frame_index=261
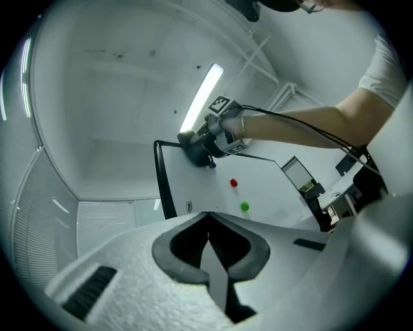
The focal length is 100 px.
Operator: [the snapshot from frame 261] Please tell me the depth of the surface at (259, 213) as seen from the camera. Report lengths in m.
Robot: The depth of the surface at (259, 213) is 0.26 m.
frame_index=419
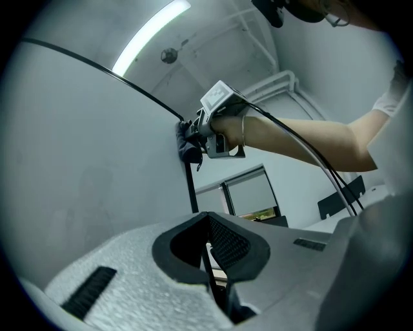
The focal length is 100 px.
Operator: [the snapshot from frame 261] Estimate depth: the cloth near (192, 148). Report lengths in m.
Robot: Relative to the camera, the cloth near (192, 148) sits at a depth of 0.29 m.
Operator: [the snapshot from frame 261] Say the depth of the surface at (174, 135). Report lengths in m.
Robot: Relative to the camera, the surface at (174, 135) sits at a depth of 2.49 m.
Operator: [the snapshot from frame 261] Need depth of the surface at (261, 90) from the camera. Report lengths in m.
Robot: The depth at the surface at (261, 90) is 2.04 m.
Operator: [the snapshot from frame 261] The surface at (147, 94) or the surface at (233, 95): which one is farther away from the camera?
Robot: Comparing the surface at (233, 95) and the surface at (147, 94), the more distant object is the surface at (233, 95).
